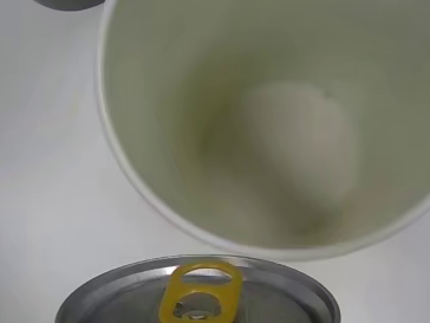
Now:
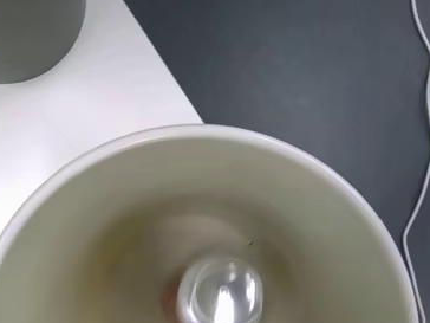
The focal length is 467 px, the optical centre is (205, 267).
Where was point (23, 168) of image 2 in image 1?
hidden
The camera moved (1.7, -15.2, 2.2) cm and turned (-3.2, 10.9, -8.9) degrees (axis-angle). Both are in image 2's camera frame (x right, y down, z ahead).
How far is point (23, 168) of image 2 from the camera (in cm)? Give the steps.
In image 1: hidden, so can't triangulate
Estimated depth: about 44.0 cm
